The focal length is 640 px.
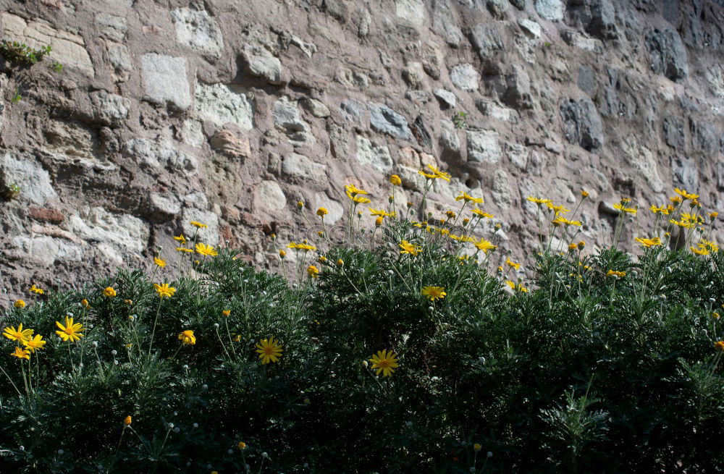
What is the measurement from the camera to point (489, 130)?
4371 mm

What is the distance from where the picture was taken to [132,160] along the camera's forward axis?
3.01m

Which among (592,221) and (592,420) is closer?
(592,420)

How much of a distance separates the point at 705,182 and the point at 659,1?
169 centimetres

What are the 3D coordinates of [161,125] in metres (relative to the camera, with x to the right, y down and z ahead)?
(-0.98, -0.55, 3.14)

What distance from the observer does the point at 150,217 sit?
3027 mm

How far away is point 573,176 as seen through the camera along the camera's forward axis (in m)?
4.75

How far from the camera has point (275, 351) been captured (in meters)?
2.12

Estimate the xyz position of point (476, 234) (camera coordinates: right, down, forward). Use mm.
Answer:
(735, -14, 4086)

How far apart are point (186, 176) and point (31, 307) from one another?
0.98 metres

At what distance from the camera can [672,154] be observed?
18.0 ft

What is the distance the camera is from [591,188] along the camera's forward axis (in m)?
4.81

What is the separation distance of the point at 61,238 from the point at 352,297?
141cm

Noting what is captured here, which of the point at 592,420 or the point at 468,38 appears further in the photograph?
the point at 468,38

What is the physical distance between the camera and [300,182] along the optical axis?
3.48 metres

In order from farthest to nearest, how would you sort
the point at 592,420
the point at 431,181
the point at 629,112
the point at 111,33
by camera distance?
1. the point at 629,112
2. the point at 431,181
3. the point at 111,33
4. the point at 592,420

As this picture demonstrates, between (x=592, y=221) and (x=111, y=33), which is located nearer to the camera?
(x=111, y=33)

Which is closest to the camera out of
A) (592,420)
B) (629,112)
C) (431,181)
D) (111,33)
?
(592,420)

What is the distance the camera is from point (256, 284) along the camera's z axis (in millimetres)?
2619

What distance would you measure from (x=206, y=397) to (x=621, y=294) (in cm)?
140

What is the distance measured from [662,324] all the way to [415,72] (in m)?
2.72

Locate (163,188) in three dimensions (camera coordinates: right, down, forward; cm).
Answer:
(-95, -23, 306)

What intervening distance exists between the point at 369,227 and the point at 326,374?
1645 millimetres
